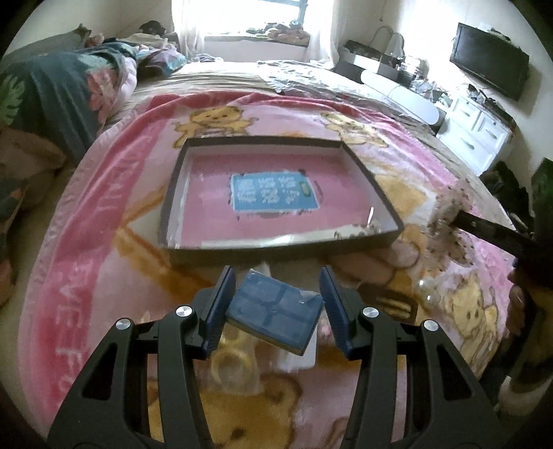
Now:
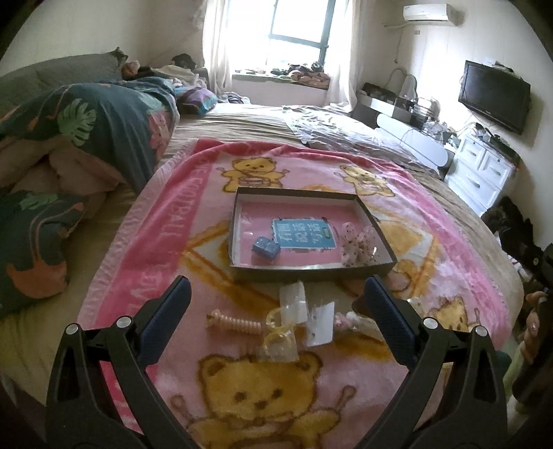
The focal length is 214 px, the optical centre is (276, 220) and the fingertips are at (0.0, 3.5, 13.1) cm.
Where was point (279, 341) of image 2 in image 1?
[233, 364]
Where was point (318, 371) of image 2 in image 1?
[296, 403]
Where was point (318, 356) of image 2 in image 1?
[295, 380]
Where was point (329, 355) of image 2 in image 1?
[313, 377]
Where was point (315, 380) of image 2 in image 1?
[292, 415]
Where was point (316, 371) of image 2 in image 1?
[293, 402]
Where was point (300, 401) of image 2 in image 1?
[272, 443]
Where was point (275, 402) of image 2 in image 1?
[237, 444]
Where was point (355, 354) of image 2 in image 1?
[351, 372]
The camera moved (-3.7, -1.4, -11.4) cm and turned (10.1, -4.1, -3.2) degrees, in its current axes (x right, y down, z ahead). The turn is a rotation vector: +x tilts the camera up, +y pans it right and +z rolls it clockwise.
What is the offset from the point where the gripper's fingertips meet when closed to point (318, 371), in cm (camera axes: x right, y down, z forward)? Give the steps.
Same point in image 1: (296, 403)
Lens distortion: too large to triangulate
Estimated depth ~ 21.6 cm
Right of the camera ~ 5.3 cm
Down from the camera ~ 19.2 cm
From the fingertips = (right, down, depth) - fingertips = (5.3, 19.2, 21.6) - (0.0, 3.5, 13.1) = (5.3, 15.7, 8.5) cm
Between the fingers? no
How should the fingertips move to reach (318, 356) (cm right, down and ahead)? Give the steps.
Same point in image 1: (295, 380)
Lens distortion: significant, but it mostly cancels in the depth
With the camera's turn undone = (295, 380) rotated by (-10.1, 4.1, 3.2) degrees = (303, 452)
Parallax in y = 452 - 356 = 96 px
Pixels from centre = 452 - 220 = 232 px
Depth = (focal length * move down - pixels from centre * move ahead) / parallax = (214 * (-1.4) - 232 * (-11.4)) / 96 = (-299.6 - (-2644.8)) / 96 = 2345.2 / 96 = 24.4 cm
Right of the camera ~ 5.7 cm
Down from the camera ~ 18.6 cm
From the fingertips = (right, down, depth) - fingertips = (5.7, 18.6, 24.4) - (0.0, 3.5, 13.1) = (5.7, 15.1, 11.3) cm
Between the fingers? no
